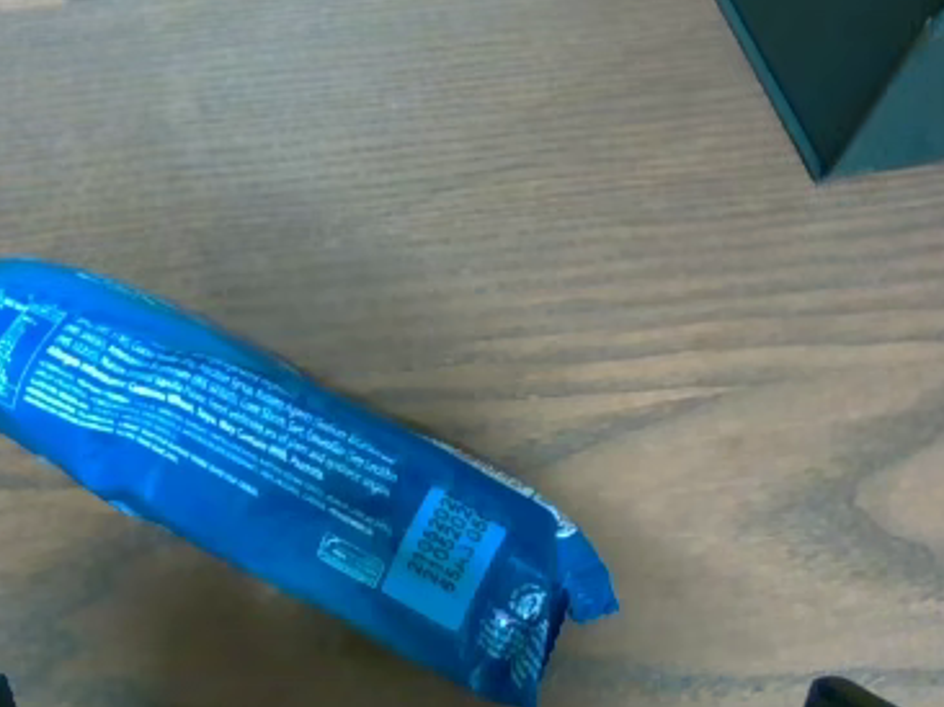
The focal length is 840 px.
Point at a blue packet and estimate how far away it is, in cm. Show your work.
Pixel: (176, 419)
Opposite edges: (177, 533), (269, 354)
Span in the image = √((269 − 177)² + (533 − 354)²) = 201 px
Physical span ≈ 4.3 cm
Depth = focal length × physical span ÷ span in the image = 840 × 4.3 ÷ 201 = 18.0 cm
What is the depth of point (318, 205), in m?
0.246
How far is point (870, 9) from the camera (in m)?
0.207
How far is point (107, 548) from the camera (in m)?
0.204
